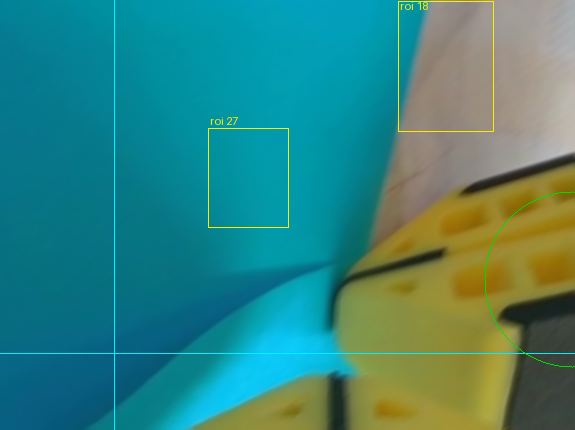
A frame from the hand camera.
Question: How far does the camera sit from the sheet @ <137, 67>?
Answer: I'd estimate 2.9 inches.

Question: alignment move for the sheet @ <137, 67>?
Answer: The offset is 1.0 inches left and 2.0 inches up.

